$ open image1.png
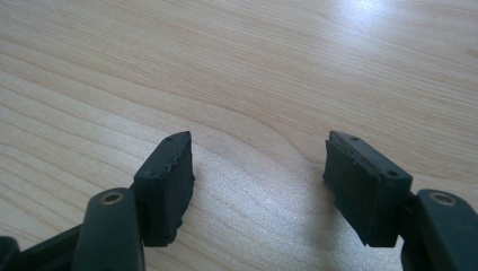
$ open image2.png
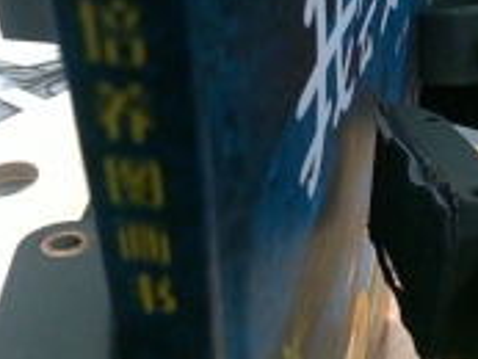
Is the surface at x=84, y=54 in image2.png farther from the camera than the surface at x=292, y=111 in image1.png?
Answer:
No.
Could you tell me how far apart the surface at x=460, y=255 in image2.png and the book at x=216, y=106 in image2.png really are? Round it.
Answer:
Approx. 5 centimeters.
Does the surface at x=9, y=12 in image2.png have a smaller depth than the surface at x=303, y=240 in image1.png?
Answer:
No.
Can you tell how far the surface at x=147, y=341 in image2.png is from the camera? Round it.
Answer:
Approx. 6 centimeters.
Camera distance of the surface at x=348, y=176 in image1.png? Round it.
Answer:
Approx. 8 centimeters.
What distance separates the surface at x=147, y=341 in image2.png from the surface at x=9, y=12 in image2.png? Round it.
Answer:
Approx. 214 centimeters.
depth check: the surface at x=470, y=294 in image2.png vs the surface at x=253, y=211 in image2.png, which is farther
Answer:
The surface at x=470, y=294 in image2.png.
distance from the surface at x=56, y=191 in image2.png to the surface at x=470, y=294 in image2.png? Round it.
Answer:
Approx. 40 centimeters.
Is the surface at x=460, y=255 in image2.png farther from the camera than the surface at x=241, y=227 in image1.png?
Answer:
No.
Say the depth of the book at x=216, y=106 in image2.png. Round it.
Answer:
Approx. 4 centimeters.
